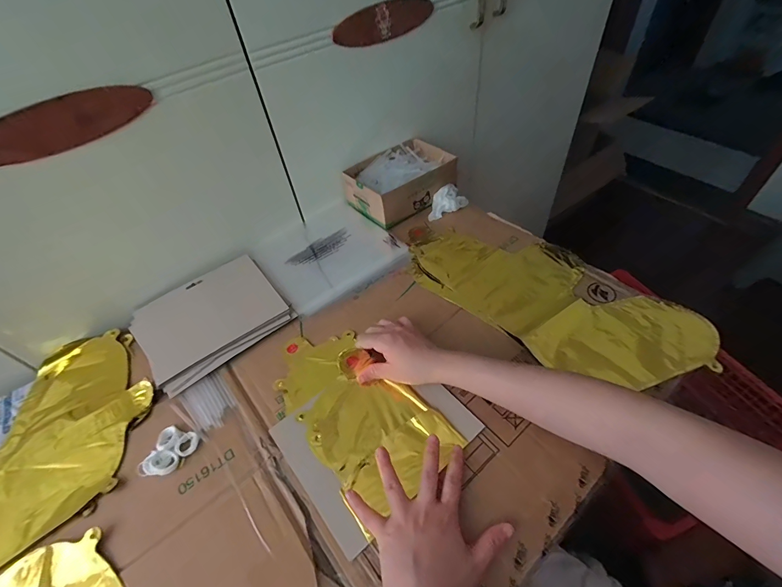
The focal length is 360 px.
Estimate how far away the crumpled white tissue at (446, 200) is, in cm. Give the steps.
Opposite edges: (428, 219), (467, 200)
Actual size ≈ 8.1 cm
Apparent size = sqrt((467 - 428)^2 + (219 - 200)^2) = 43 px
Distance from the camera = focal length * actual size / apparent size = 360 * 8.1 / 43 = 67.8 cm
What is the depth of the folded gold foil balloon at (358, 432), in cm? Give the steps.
Opposite edges: (286, 347), (419, 481)
Actual size ≈ 23.1 cm
Apparent size = sqrt((419 - 286)^2 + (481 - 347)^2) = 189 px
Distance from the camera = focal length * actual size / apparent size = 360 * 23.1 / 189 = 44.0 cm
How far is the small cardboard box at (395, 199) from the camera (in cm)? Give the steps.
Opposite edges: (351, 206), (453, 155)
Actual size ≈ 22.0 cm
Apparent size = sqrt((453 - 351)^2 + (206 - 155)^2) = 114 px
Distance from the camera = focal length * actual size / apparent size = 360 * 22.0 / 114 = 69.5 cm
